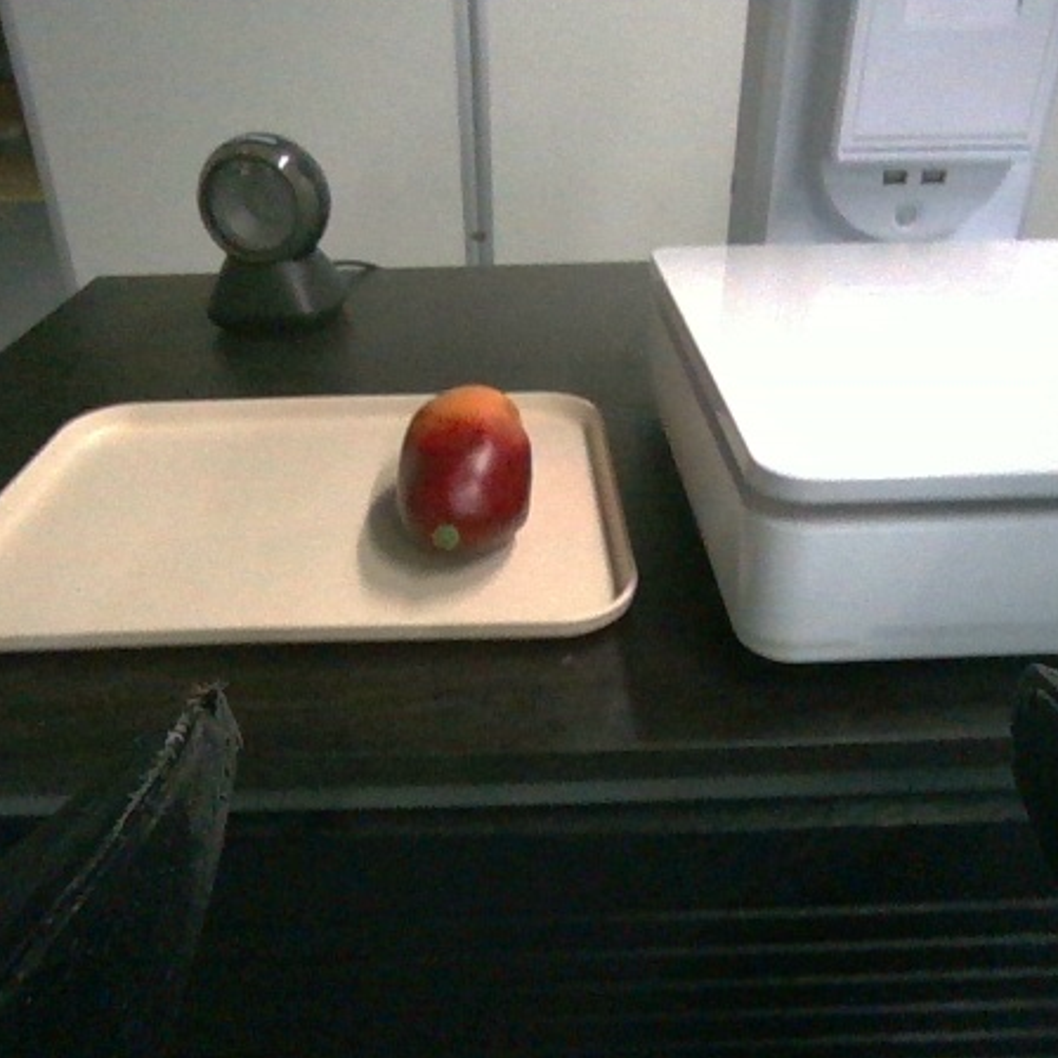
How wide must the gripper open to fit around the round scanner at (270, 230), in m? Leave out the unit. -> 0.085
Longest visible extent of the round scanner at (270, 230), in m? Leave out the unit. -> 0.132
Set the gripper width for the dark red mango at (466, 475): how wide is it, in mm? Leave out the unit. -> 59
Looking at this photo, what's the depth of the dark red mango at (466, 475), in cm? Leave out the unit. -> 40.0
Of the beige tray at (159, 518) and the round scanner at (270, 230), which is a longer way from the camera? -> round scanner
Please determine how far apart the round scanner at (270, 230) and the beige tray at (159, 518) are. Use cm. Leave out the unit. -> 29.7
